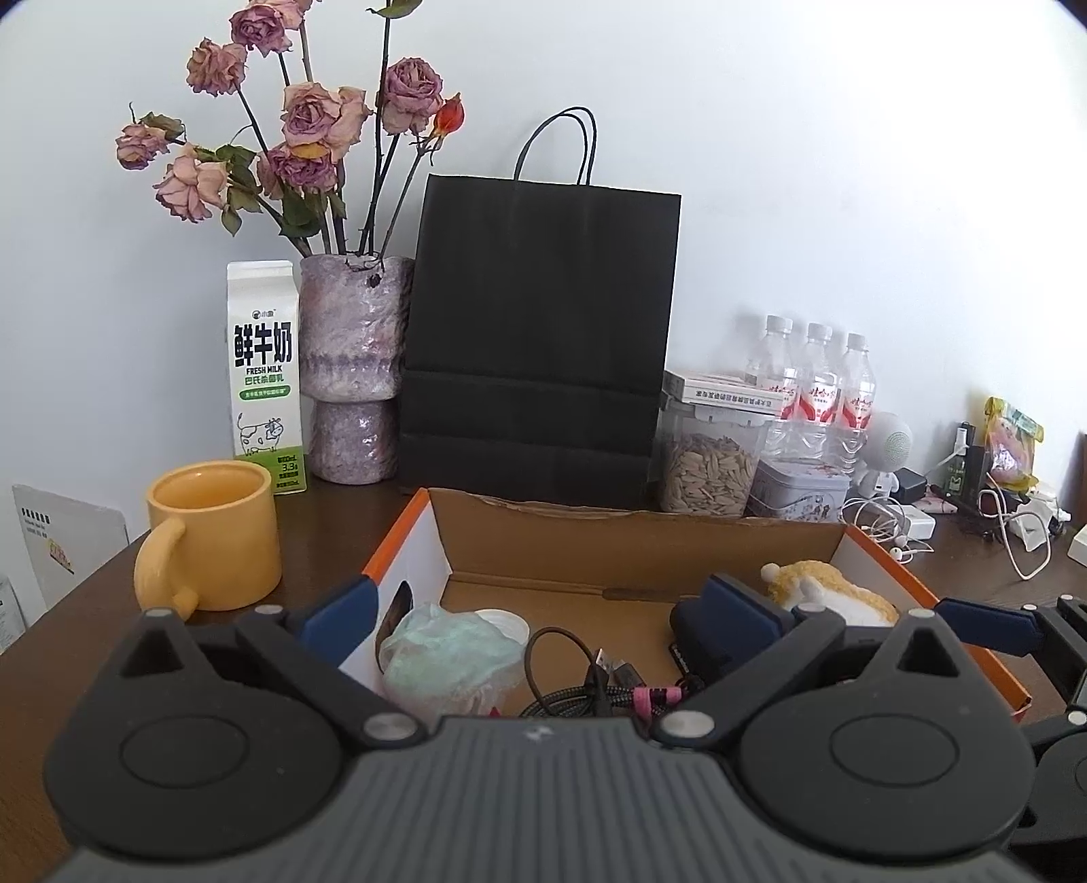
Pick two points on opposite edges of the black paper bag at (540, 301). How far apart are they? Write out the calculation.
True size ≈ 24.8 cm
Endpoints: (414, 286), (669, 318)
Apparent size = √((669 - 414)² + (318 - 286)²) = 257 px
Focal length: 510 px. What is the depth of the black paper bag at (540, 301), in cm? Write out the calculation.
Distance from the camera = focal length · true size / apparent size = 510 · 24.8 / 257 = 49.2 cm
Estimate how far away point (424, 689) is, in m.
0.20
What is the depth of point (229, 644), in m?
0.08
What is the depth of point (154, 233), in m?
0.53
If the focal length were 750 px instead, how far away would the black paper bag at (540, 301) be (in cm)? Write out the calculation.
Distance from the camera = focal length · true size / apparent size = 750 · 24.8 / 257 = 72.4 cm
